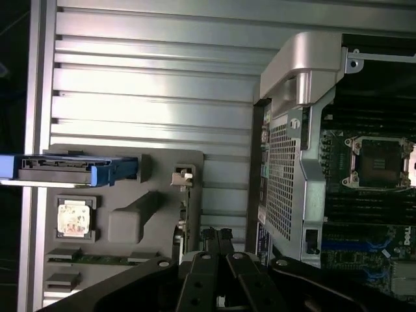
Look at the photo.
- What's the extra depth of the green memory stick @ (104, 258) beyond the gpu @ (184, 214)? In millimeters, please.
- ~62 millimeters
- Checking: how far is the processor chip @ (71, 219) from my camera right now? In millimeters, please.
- ~347 millimeters
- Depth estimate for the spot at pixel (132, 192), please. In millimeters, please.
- ~364 millimeters
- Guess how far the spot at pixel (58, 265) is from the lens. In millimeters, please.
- ~339 millimeters
